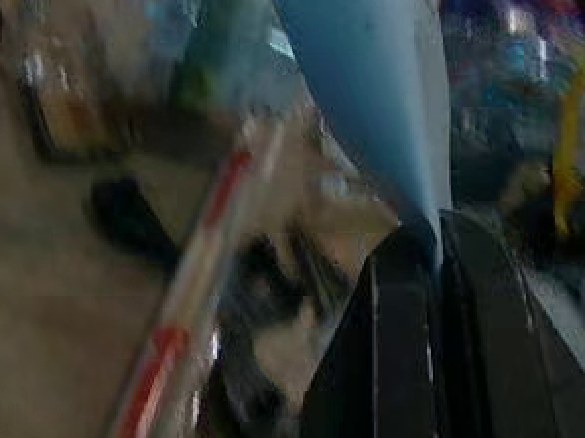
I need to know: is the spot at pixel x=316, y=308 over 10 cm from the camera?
Yep.
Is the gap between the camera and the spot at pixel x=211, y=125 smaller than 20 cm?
Nope.
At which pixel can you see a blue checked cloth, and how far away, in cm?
The camera can't see the blue checked cloth from here.
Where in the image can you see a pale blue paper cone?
x=373, y=70
